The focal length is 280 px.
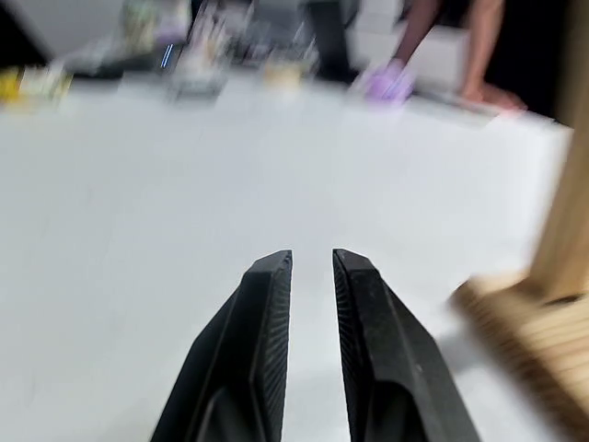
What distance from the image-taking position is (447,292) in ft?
0.592

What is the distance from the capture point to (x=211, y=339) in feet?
0.202

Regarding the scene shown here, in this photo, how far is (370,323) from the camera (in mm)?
61

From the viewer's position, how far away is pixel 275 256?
0.086 metres

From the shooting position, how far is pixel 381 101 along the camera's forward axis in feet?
1.818

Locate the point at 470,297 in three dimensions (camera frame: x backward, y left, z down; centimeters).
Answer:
(-17.8, -10.5, 3.7)

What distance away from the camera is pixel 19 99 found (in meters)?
0.369

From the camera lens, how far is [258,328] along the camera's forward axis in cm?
6.0

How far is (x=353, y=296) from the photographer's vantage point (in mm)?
67

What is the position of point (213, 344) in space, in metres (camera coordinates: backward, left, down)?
(-0.061, 0.020, 0.023)

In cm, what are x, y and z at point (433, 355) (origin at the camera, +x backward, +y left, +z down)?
(-5.9, -2.7, 2.4)

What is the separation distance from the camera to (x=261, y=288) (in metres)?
0.069
